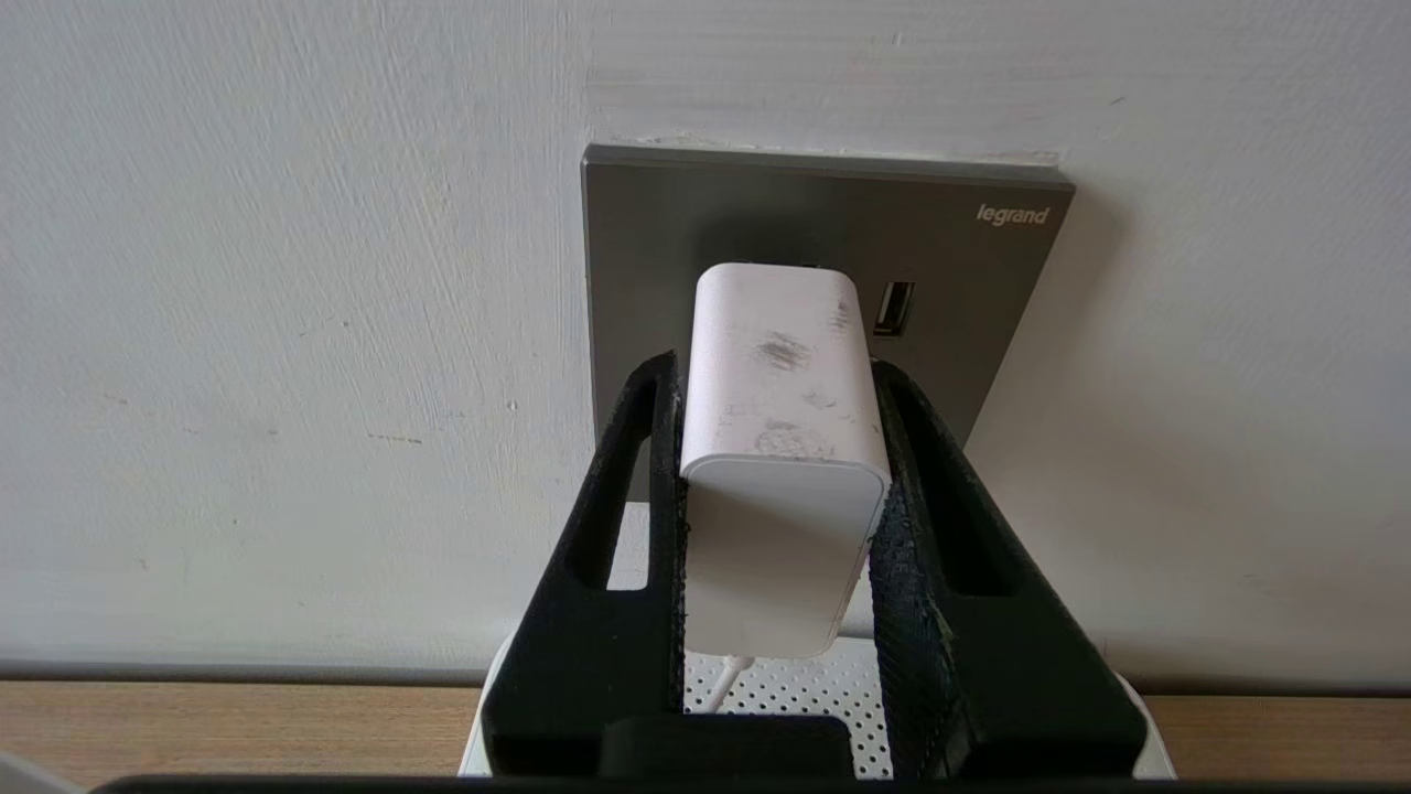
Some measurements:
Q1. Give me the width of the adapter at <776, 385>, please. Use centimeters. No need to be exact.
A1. 3 centimeters

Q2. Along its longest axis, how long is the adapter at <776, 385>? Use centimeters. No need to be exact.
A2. 7 centimeters

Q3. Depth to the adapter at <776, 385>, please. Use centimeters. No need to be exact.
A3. 11 centimeters

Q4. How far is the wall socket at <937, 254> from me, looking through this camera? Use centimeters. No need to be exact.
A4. 14 centimeters

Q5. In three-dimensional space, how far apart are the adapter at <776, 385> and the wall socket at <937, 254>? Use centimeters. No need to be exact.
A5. 5 centimeters

